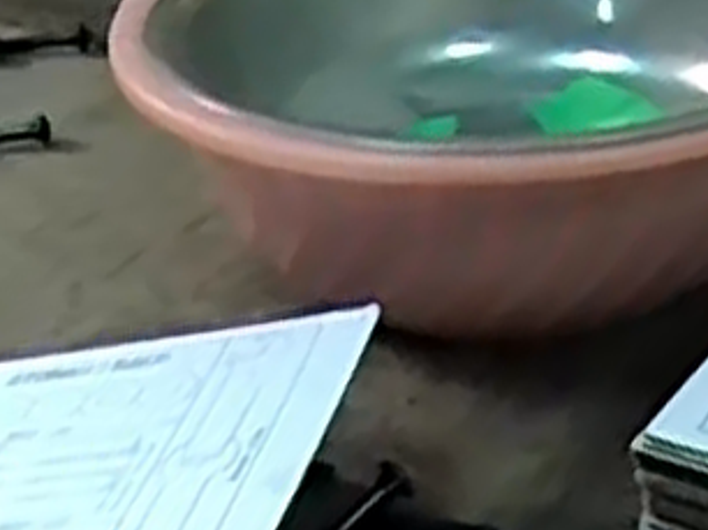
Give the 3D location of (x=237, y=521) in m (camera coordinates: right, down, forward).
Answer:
(-0.039, 0.086, 0.541)

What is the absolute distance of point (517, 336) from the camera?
0.742 metres

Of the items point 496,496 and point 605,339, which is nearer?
point 496,496

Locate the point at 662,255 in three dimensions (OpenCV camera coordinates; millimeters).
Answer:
(137, -4, 711)

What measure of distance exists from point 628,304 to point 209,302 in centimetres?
21.4

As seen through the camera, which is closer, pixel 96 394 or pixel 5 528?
pixel 5 528

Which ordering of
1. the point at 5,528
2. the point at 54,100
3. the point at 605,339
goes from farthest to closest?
the point at 54,100 → the point at 605,339 → the point at 5,528

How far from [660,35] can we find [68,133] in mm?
372

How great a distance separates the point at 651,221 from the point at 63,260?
1.141 ft

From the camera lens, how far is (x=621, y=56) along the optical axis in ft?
2.913

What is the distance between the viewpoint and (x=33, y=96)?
1068 mm

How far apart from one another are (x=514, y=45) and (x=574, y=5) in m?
0.059

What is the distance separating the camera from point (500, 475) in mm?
675

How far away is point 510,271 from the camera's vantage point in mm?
700

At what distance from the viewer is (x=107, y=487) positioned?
0.589 metres

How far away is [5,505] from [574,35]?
440mm

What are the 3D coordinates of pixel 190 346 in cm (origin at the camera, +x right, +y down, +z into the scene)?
(-6.7, 3.3, 67.0)

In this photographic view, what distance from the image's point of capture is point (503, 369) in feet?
2.438

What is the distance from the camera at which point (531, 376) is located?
28.96 inches

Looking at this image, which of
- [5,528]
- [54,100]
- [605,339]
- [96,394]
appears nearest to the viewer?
[5,528]

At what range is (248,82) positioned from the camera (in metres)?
0.785

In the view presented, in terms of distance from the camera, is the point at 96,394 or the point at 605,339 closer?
the point at 96,394

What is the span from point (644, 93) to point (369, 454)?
0.324 meters
